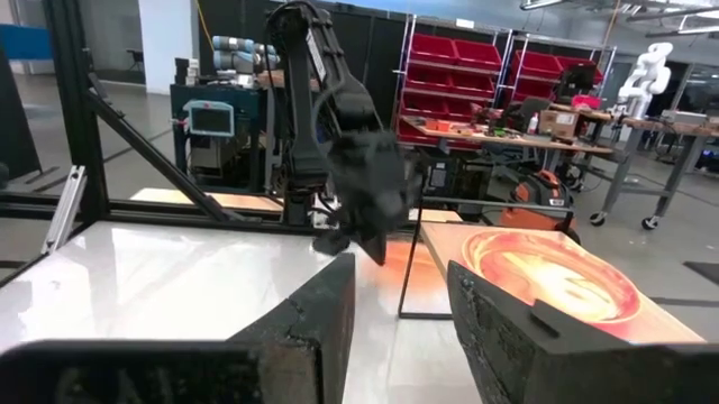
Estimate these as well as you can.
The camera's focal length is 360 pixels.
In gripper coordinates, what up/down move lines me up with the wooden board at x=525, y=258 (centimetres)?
down by 13.6
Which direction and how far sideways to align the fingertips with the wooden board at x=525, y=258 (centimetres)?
right by 16.4
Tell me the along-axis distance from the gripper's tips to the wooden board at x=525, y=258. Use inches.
9.7
